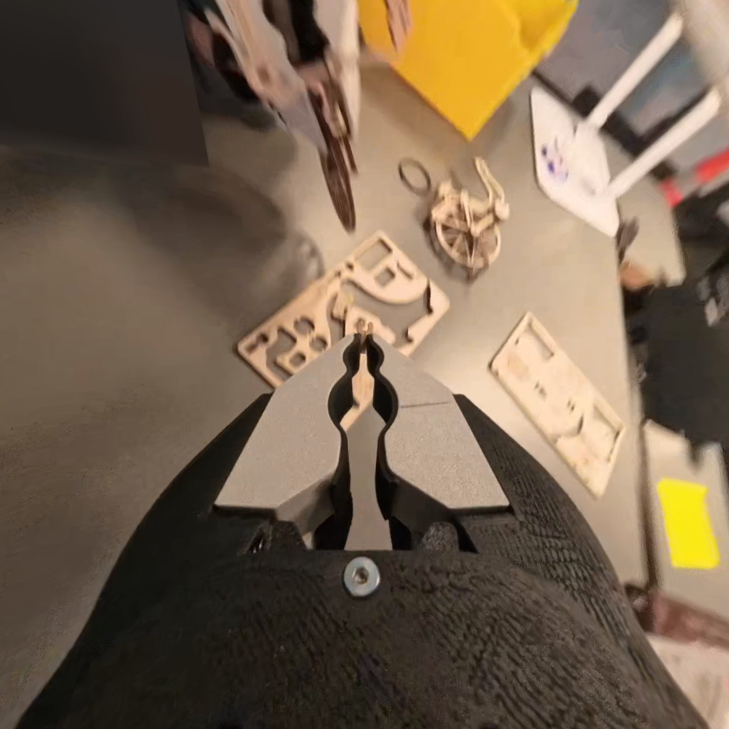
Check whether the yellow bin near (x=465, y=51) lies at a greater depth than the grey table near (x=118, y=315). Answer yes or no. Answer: Yes.
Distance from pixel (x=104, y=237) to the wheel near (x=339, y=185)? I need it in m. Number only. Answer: 0.148
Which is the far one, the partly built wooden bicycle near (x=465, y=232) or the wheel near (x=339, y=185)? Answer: partly built wooden bicycle
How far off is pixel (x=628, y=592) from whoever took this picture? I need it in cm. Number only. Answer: 26.6
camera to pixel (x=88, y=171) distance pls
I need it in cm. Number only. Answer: 19.5
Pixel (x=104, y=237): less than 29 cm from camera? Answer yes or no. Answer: Yes.
